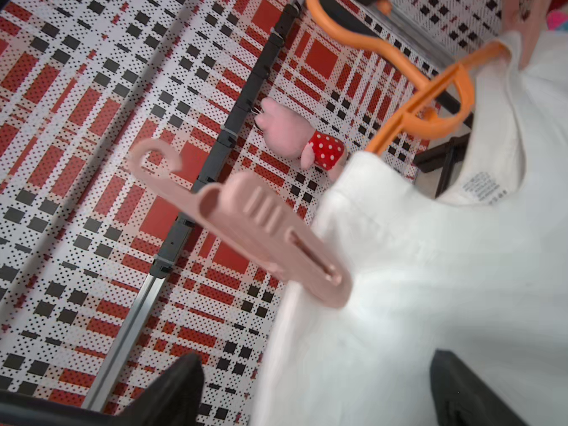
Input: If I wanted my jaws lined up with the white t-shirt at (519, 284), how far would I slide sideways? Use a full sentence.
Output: The lateral move that lines the hand up with the white t-shirt at (519, 284) is 8.6cm to the right.
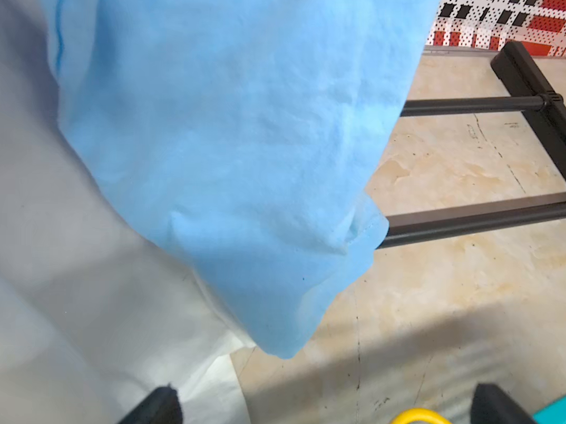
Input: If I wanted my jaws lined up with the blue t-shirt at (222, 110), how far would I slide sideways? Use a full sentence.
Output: The lateral move that lines the hand up with the blue t-shirt at (222, 110) is 3.6cm to the left.
